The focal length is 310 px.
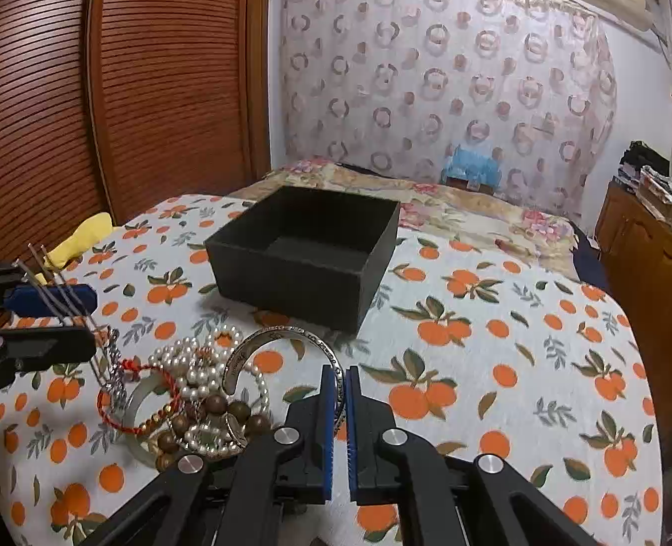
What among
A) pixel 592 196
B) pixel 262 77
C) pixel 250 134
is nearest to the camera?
pixel 250 134

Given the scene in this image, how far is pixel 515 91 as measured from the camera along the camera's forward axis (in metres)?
1.44

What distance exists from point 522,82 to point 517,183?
0.70m

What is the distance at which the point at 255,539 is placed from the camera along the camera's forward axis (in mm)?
41

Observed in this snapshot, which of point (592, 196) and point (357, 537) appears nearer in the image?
point (357, 537)

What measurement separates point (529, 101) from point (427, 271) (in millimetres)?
1932

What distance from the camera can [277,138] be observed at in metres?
2.23

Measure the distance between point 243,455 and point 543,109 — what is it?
7.120ft

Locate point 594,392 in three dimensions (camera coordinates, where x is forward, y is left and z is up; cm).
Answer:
(16.5, -20.6, -8.9)

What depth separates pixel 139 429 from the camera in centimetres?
14.5

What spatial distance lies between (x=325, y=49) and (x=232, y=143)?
1194mm

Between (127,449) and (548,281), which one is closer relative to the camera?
(127,449)

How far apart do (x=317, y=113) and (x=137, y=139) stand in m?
1.55

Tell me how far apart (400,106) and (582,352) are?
2.01m

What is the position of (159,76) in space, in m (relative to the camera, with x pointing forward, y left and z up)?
(0.746, 0.586, 0.675)

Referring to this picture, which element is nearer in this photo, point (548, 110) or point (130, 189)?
point (130, 189)

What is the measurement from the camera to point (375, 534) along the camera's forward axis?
111 millimetres

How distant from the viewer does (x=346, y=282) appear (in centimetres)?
19.6

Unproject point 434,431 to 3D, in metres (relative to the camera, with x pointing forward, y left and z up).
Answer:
(0.159, -0.059, -0.094)

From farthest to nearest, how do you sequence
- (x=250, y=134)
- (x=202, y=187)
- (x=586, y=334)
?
(x=250, y=134)
(x=202, y=187)
(x=586, y=334)

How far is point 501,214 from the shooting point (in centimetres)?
114.7

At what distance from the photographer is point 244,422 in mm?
151

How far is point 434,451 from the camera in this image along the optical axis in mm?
68
